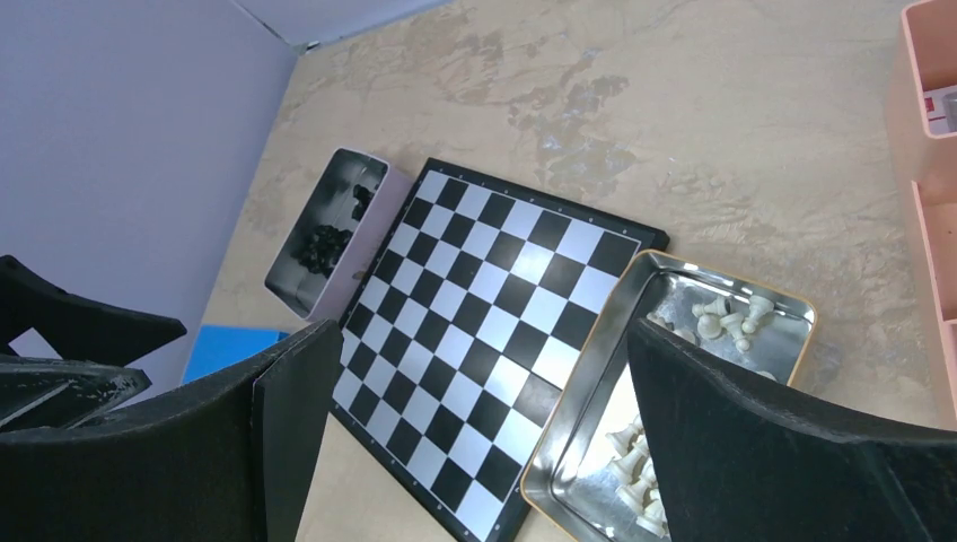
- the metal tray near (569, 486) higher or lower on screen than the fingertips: Lower.
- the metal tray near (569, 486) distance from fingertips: 25.0 cm.
